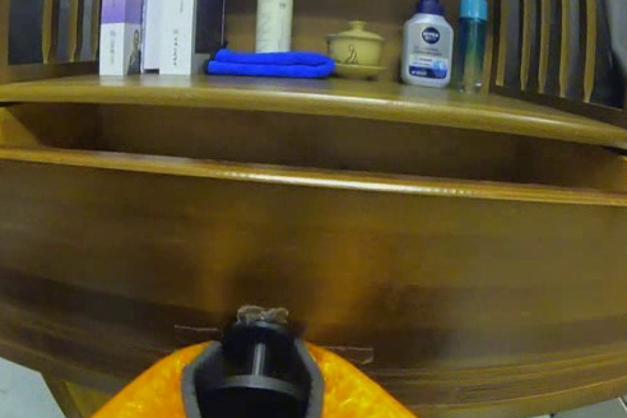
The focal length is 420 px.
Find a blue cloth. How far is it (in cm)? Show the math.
Location: (231, 63)
Edges: (209, 61), (333, 66)
Apparent size = √((333 − 209)² + (66 − 61)²) = 124 px
True size ≈ 13.0 cm
Depth = focal length × true size / apparent size = 420 × 13.0 / 124 = 44.0 cm
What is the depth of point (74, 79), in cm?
35.0
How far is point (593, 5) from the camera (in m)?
0.261
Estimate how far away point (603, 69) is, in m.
0.756
